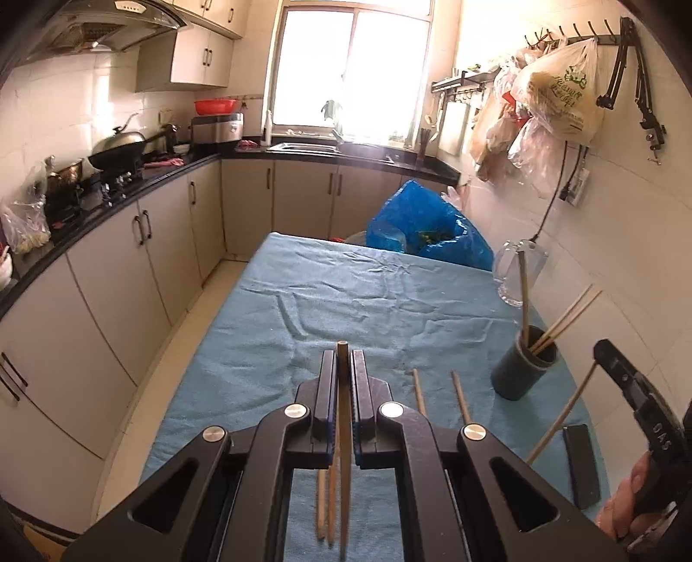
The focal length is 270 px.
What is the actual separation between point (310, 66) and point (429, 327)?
6.888 feet

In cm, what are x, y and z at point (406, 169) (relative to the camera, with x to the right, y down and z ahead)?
(36.2, -68.7, 138.5)

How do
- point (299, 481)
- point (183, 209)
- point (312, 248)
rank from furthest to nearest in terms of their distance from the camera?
point (183, 209), point (312, 248), point (299, 481)

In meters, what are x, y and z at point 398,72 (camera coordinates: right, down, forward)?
(0.419, -1.642, 1.478)

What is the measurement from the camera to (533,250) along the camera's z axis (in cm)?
52.7

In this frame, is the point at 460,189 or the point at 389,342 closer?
the point at 389,342

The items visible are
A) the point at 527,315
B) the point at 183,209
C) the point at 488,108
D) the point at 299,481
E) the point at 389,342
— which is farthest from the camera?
the point at 183,209

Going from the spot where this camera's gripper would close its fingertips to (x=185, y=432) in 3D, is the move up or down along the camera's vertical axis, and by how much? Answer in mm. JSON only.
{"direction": "down", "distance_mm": 135}

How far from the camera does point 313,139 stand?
1.752 metres

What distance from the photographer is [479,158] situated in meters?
0.934

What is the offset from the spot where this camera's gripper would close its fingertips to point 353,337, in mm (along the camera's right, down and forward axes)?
(15, 42, 286)

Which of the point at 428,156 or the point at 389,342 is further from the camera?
the point at 428,156

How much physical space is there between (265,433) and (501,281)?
0.689m

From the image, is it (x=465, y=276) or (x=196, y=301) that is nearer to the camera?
(x=465, y=276)

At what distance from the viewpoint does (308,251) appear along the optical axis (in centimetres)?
61.1

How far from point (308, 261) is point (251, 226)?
4.067ft

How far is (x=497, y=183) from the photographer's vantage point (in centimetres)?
95.3

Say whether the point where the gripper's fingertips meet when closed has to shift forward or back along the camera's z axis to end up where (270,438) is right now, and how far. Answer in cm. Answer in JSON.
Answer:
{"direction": "back", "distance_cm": 6.8}

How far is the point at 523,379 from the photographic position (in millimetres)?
312

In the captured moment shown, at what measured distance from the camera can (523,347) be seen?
0.310m

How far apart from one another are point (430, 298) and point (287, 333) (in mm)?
300

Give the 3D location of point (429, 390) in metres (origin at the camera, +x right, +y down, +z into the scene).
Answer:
(0.124, 0.147, 0.352)

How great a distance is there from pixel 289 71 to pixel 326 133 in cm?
63.0

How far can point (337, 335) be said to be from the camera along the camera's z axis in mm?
418

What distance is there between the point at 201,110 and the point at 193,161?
66.1 cm

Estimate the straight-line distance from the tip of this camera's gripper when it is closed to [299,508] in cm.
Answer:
21.0

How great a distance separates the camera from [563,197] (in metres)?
0.542
